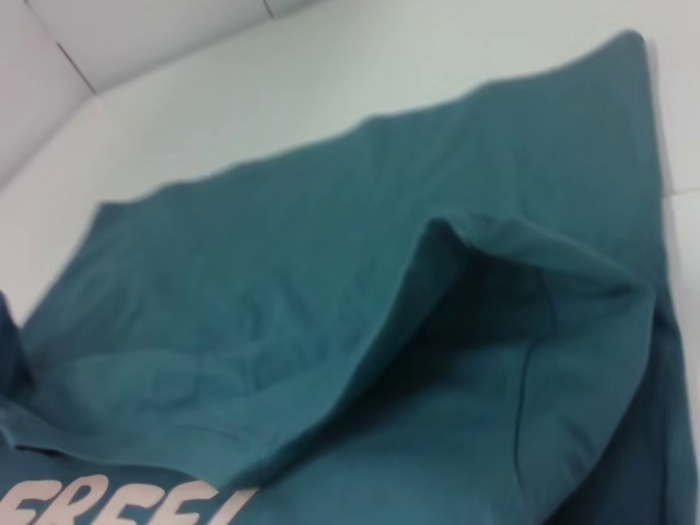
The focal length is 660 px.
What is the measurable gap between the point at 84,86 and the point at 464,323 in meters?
1.049

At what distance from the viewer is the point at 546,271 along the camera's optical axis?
32.7cm

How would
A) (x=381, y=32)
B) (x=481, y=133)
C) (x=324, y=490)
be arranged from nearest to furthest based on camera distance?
(x=324, y=490), (x=481, y=133), (x=381, y=32)

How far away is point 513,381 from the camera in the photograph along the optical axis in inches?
11.51

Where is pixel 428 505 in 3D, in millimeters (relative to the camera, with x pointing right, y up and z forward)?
(29, -95, 264)

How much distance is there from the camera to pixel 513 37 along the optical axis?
1.860 ft

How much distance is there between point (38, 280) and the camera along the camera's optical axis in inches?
25.82

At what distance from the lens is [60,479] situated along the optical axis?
1.286ft

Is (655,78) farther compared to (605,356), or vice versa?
(655,78)

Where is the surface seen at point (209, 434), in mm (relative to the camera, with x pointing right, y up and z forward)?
(-80, -92, 363)

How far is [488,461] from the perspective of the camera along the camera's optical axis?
26.6 cm

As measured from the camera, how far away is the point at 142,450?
380mm

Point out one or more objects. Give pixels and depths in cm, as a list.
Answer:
- shirt [286,275]: 45.2 cm

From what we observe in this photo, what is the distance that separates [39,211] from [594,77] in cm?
66.6

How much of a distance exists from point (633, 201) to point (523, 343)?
0.106 metres

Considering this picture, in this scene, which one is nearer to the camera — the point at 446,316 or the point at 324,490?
the point at 324,490

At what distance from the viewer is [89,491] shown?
1.219 ft

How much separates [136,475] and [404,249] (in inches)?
7.87
